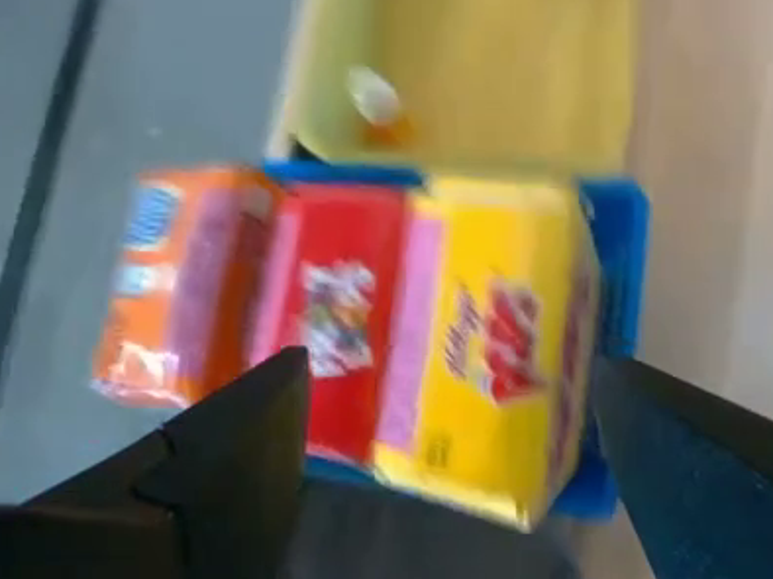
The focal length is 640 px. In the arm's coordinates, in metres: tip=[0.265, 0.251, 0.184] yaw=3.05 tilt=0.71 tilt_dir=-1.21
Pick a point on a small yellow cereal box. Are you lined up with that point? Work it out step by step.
Small yellow cereal box: at (483, 393)
Spot straight below the gripper: (501, 394)
Error right in the image ≈ -0.004 m
Error up in the image ≈ 0.001 m
Image right, in the arm's axes = (cos(yaw), sin(yaw)) = (cos(3.05), sin(3.05)) = (-0.996, 0.091)
Image up, in the arm's axes = (-sin(yaw), cos(yaw)) = (-0.091, -0.996)
Move = error right × image right + error up × image up = -0.004 × (-0.996, 0.091) + 0.001 × (-0.091, -0.996) = (0.004, -0.001) m
New position = tip + move = (0.265, 0.251) + (0.004, -0.001) = (0.269, 0.250) m
Length of the move = √(0.004² + (-0.001)²) = 0.004 m
Lined up (within 0.02 m)? 0.004 < 0.02, so yes
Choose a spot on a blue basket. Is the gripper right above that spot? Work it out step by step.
Blue basket: at (615, 197)
Spot straight below the gripper: (501, 394)
Error right in the image ≈ 0.028 m
Error up in the image ≈ 0.073 m
Image right, in the arm's axes = (cos(yaw), sin(yaw)) = (cos(3.05), sin(3.05)) = (-0.996, 0.091)
Image up, in the arm's axes = (-sin(yaw), cos(yaw)) = (-0.091, -0.996)
Move = error right × image right + error up × image up = 0.028 × (-0.996, 0.091) + 0.073 × (-0.091, -0.996) = (-0.035, -0.070) m
New position = tip + move = (0.265, 0.251) + (-0.035, -0.070) = (0.230, 0.181) m
Length of the move = √((-0.035)² + (-0.070)²) = 0.078 m
Lined up (within 0.02 m)? 0.078 ≥ 0.02, so no
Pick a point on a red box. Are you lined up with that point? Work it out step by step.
Red box: at (332, 269)
Spot straight below the gripper: (501, 394)
Error right in the image ≈ -0.042 m
Error up in the image ≈ 0.032 m
Image right, in the arm's axes = (cos(yaw), sin(yaw)) = (cos(3.05), sin(3.05)) = (-0.996, 0.091)
Image up, in the arm's axes = (-sin(yaw), cos(yaw)) = (-0.091, -0.996)
Move = error right × image right + error up × image up = -0.042 × (-0.996, 0.091) + 0.032 × (-0.091, -0.996) = (0.039, -0.036) m
New position = tip + move = (0.265, 0.251) + (0.039, -0.036) = (0.304, 0.215) m
Length of the move = √(0.039² + (-0.036)²) = 0.053 m
Lined up (within 0.02 m)? 0.053 ≥ 0.02, so no
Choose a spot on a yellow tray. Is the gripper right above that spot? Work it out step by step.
Yellow tray: at (450, 2)
Spot straight below the gripper: (501, 394)
Error right in the image ≈ -0.040 m
Error up in the image ≈ 0.202 m
Image right, in the arm's axes = (cos(yaw), sin(yaw)) = (cos(3.05), sin(3.05)) = (-0.996, 0.091)
Image up, in the arm's axes = (-sin(yaw), cos(yaw)) = (-0.091, -0.996)
Move = error right × image right + error up × image up = -0.040 × (-0.996, 0.091) + 0.202 × (-0.091, -0.996) = (0.021, -0.205) m
New position = tip + move = (0.265, 0.251) + (0.021, -0.205) = (0.286, 0.046) m
Length of the move = √(0.021² + (-0.205)²) = 0.206 m
Lined up (within 0.02 m)? 0.206 ≥ 0.02, so no
